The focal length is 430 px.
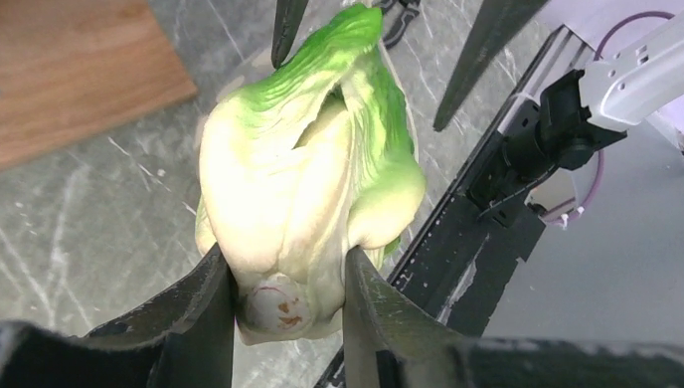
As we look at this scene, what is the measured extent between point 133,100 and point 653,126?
77.6 centimetres

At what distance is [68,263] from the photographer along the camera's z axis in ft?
1.215

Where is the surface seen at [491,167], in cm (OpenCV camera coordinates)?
(19.2, -3.4, 56.7)

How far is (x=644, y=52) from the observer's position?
1.295ft

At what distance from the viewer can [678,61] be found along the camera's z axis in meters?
0.370

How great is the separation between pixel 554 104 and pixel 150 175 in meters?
0.434

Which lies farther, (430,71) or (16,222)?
(430,71)

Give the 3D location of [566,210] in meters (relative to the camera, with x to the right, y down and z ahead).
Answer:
(0.298, 0.022, 0.589)

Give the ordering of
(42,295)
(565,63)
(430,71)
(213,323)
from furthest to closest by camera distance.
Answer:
(565,63) > (430,71) > (42,295) > (213,323)

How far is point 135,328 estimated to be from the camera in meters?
0.072

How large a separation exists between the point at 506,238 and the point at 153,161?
0.422 m

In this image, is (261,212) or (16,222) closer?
(261,212)

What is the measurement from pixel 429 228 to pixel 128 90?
36.5 cm

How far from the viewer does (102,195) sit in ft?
1.308

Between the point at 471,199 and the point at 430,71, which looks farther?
the point at 430,71

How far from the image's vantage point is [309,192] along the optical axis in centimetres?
12.7

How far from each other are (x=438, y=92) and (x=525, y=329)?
0.318 metres

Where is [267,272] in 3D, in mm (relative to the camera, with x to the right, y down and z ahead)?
(-22, 24, 128)

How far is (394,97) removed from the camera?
0.518 feet

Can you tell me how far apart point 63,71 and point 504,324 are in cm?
54.9

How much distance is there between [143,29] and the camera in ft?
1.486

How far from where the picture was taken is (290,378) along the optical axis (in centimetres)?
40.8

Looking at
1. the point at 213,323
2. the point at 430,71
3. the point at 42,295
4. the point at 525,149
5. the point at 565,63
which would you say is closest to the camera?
the point at 213,323
